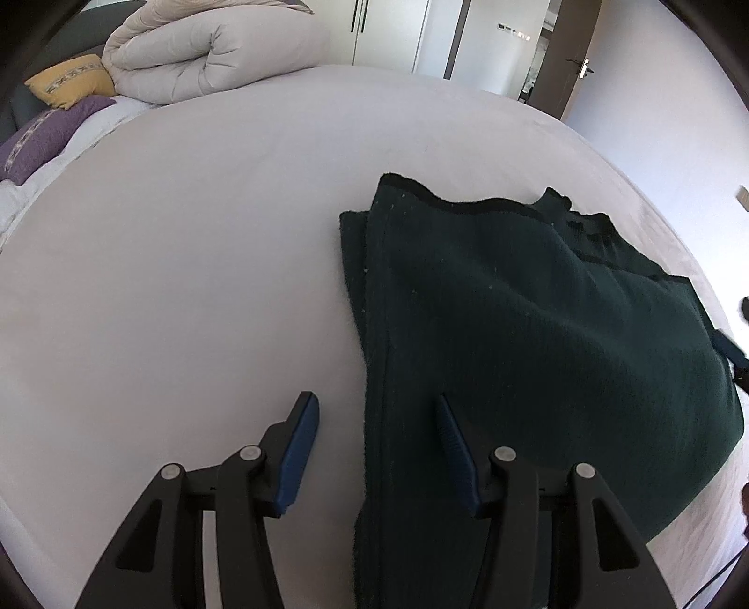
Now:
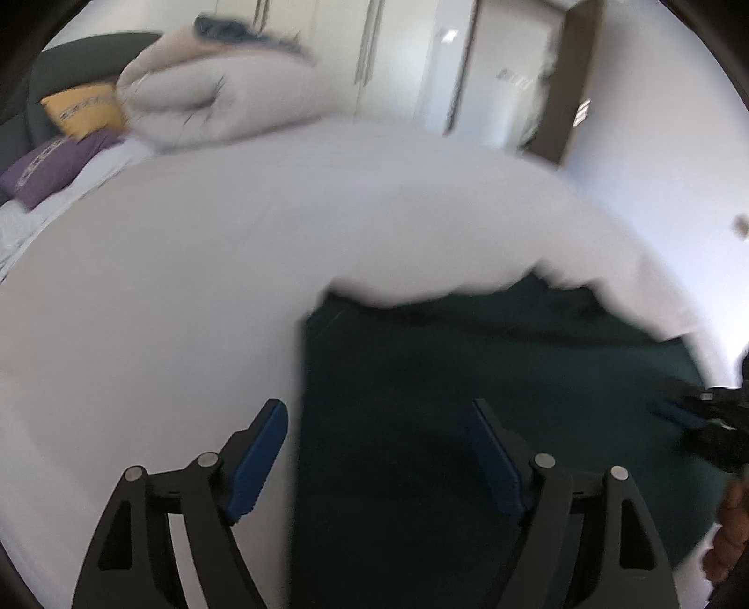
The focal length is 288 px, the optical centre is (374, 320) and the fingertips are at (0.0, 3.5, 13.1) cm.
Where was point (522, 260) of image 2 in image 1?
[535, 187]
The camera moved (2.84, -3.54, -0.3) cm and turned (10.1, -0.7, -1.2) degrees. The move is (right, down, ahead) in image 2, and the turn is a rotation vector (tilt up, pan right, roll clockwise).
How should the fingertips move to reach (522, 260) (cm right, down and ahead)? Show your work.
Match in image 1: (535, 187)
Lens distortion: too large to triangulate
Depth by eye ≈ 30.2 cm
Right of the camera ≈ 17.6 cm
Down from the camera ≈ -7.1 cm
Offset = (right, down, depth) - fingertips = (17.6, -7.1, 30.2) - (0.0, 3.5, 13.1) = (17.6, -10.6, 17.1) cm
Would the fingertips close on that exact spot? no
